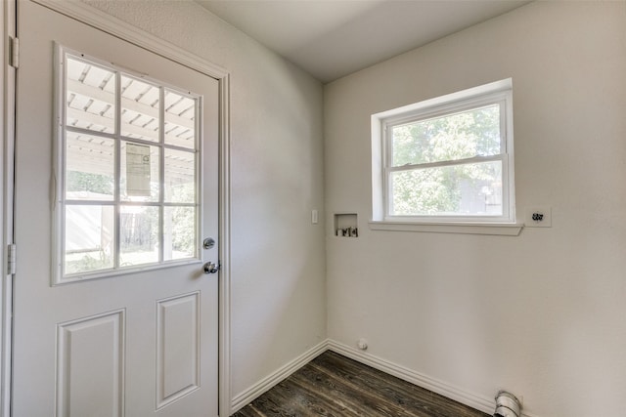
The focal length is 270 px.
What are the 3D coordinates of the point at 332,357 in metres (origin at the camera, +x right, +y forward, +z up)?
(0.16, 2.25, -1.26)

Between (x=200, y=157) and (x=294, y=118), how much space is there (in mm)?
912

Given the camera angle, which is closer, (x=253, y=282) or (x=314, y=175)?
(x=253, y=282)

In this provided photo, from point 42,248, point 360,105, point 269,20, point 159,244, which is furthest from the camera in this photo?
point 360,105

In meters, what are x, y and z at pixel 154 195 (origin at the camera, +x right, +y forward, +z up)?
(-0.79, 1.33, 0.06)

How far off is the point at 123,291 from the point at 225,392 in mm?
873

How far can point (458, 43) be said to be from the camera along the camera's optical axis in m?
1.75

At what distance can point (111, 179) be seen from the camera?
3.91 ft

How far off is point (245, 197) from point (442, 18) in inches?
64.7

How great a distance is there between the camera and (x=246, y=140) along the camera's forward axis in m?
1.76

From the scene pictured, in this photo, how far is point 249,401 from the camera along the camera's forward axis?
1720 millimetres

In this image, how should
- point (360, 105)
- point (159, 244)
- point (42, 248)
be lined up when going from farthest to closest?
1. point (360, 105)
2. point (159, 244)
3. point (42, 248)

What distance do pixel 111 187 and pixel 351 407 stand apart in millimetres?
1819

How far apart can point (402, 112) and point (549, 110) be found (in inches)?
34.7

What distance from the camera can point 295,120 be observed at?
2.16 metres

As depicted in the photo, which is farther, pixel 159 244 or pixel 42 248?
pixel 159 244

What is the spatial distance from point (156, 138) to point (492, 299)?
83.5 inches

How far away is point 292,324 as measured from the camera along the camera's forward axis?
2086 mm

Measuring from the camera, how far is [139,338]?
1271mm

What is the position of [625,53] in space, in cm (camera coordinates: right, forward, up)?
(150, 129, 75)

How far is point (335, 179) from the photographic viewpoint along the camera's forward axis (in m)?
2.37

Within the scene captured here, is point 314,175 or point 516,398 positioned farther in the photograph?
point 314,175

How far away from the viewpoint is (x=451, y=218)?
6.18 ft
